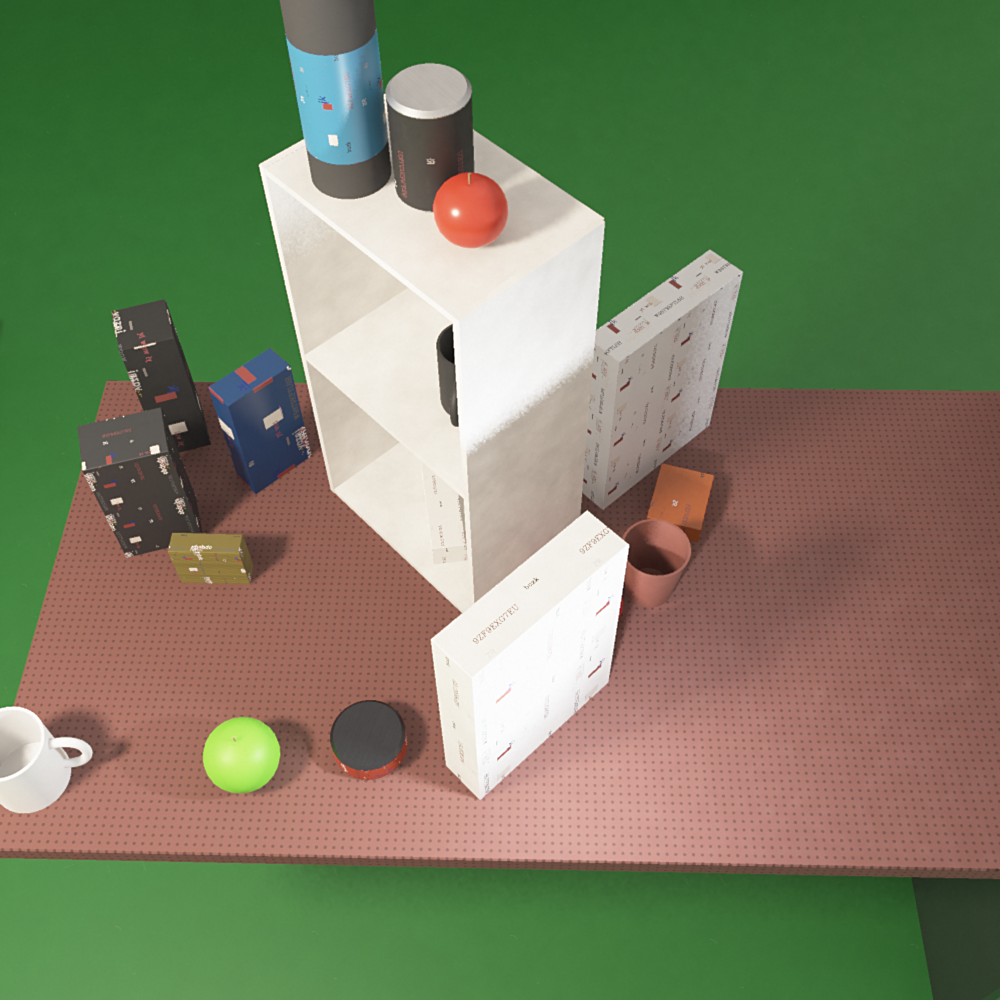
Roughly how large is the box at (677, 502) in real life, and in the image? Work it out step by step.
Actual size ≈ 6.8 cm
Edge pixels: (653, 496), (705, 509)
Size in pixels = √((705 − 653)² + (509 − 496)²) = 54 px
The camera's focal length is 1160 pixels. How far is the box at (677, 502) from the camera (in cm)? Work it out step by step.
Depth = focal length × actual size / size in pixels = 1160 × 6.8 / 54 = 146.1 cm
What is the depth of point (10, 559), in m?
2.386
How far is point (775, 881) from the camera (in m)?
1.996
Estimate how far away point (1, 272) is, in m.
2.868
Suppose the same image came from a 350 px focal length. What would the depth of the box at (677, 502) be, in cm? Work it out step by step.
Depth = focal length × actual size / size in pixels = 350 × 6.8 / 54 = 44.1 cm
